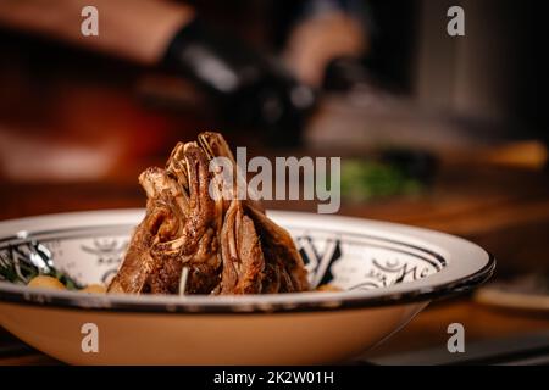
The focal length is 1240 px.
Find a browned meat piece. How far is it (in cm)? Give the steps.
Position in the image: (206, 233)
Edge pixels: (140, 182), (306, 284)
Apparent size = sqrt((306 - 140)^2 + (284 - 182)^2) = 195 px
Real size: about 11.6 cm
Distance = focal length * real size / apparent size = 1240 * 11.6 / 195 = 73.8 cm
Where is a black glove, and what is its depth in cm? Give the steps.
Position in the image: (242, 83)
Edge pixels: (175, 37), (303, 124)
Apparent size = sqrt((303 - 175)^2 + (124 - 37)^2) = 155 px
Real size: about 18.8 cm
Distance = focal length * real size / apparent size = 1240 * 18.8 / 155 = 150.4 cm
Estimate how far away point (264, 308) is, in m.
0.659
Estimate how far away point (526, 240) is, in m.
1.190
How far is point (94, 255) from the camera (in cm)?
80.5
